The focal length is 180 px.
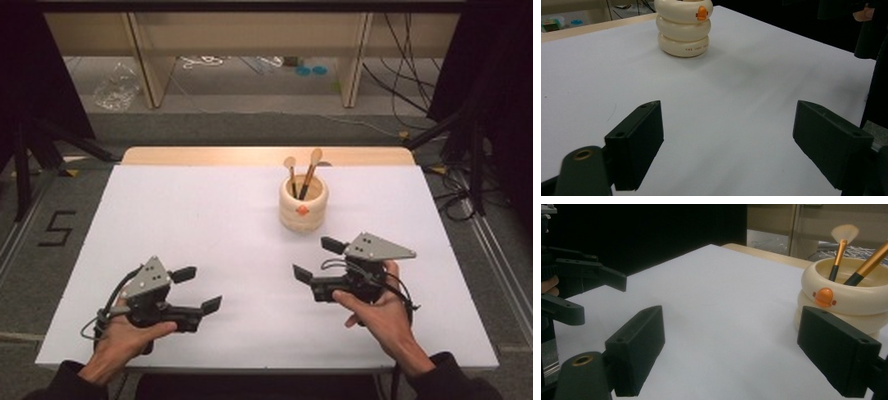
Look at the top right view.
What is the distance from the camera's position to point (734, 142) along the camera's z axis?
217 mm

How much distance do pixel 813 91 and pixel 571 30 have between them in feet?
1.773

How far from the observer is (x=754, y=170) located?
0.193 metres

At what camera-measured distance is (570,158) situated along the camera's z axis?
2.38 inches

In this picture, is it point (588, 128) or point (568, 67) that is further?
point (568, 67)

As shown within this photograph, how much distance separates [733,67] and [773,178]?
214mm

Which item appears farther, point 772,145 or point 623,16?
point 623,16

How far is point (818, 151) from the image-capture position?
84 millimetres

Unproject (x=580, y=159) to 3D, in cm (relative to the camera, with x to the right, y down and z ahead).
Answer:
(-4.6, 2.1, 6.0)

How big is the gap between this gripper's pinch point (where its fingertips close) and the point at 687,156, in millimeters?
107

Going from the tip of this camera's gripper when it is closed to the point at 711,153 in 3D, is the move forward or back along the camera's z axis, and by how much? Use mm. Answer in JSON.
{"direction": "forward", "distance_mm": 88}

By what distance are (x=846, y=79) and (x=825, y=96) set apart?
0.093 metres

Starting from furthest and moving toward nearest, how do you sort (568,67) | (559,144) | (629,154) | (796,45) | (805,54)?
1. (796,45)
2. (805,54)
3. (568,67)
4. (559,144)
5. (629,154)

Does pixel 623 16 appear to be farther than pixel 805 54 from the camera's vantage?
Yes

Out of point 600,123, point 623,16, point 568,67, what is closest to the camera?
point 600,123

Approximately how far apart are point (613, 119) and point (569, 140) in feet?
0.156

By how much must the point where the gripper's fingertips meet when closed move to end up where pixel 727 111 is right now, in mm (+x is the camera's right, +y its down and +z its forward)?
(10, 12, 141)

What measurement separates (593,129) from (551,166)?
4.9cm

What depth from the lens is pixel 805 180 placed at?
0.192m

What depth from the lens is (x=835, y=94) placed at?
1.029 feet

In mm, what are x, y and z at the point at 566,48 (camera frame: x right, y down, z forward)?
(-269, -90, 320)

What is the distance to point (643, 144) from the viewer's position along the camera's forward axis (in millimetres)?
78

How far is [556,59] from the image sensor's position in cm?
29.2

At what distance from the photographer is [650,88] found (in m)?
0.270

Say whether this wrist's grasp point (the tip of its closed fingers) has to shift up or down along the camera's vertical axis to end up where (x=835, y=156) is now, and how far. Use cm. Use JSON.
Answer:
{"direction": "down", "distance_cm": 1.7}

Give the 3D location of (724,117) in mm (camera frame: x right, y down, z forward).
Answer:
(13, 26, 245)

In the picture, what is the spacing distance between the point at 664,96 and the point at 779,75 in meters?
0.217
